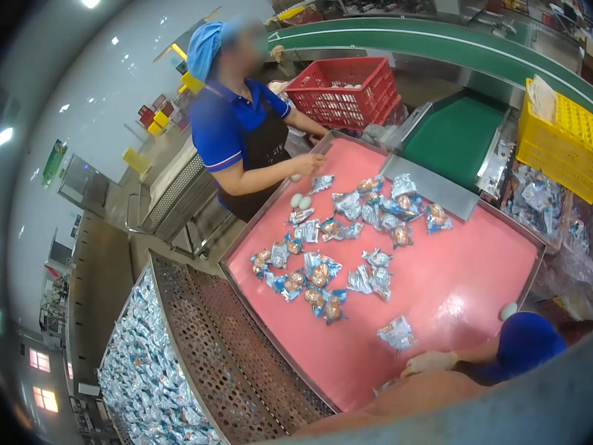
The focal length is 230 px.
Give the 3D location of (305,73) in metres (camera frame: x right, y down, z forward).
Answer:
(0.034, -0.818, 1.062)

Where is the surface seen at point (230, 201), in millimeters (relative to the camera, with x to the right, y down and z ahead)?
(-304, -94, 1012)

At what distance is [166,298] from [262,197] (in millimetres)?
581

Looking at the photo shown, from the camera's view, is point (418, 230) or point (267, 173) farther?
point (267, 173)

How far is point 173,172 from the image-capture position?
240.7 cm

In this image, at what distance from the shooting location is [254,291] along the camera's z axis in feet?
2.847

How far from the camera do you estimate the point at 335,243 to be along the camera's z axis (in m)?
0.787

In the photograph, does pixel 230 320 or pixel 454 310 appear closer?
pixel 454 310

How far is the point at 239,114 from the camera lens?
0.694m

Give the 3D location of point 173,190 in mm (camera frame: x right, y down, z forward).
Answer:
(-1034, -261, 1699)

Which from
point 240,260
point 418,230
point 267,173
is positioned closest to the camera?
point 418,230

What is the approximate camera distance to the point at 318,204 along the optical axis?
35.07 inches

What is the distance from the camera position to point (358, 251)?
74.3 centimetres

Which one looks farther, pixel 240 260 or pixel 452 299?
pixel 240 260

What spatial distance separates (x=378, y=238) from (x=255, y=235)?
1.748ft

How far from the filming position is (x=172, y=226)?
6.672ft

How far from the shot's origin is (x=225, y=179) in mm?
758

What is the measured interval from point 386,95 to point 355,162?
0.420 meters

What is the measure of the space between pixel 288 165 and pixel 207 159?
27.7cm

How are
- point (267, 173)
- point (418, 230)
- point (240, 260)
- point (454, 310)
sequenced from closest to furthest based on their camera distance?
point (454, 310) → point (418, 230) → point (267, 173) → point (240, 260)

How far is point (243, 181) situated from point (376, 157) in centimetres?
52.0

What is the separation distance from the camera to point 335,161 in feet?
3.042

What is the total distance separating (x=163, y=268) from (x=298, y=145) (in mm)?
1044
